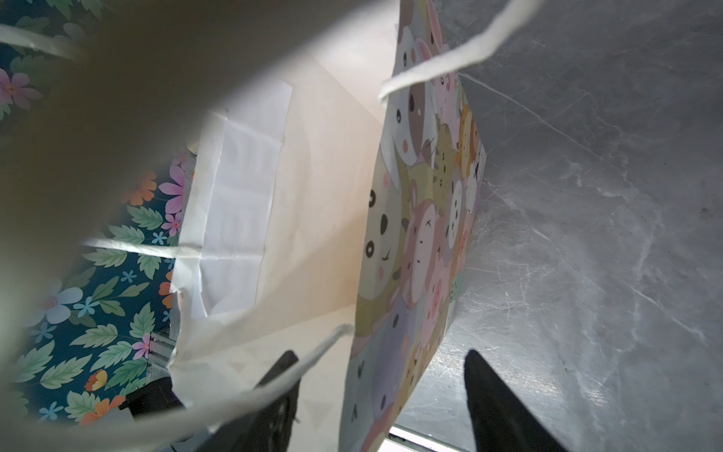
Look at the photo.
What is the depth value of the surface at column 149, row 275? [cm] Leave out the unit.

65

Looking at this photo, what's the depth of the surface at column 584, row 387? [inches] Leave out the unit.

10

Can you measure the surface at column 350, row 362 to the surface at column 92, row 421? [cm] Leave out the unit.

86

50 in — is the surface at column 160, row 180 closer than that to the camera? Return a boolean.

true

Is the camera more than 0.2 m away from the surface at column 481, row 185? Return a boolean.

true

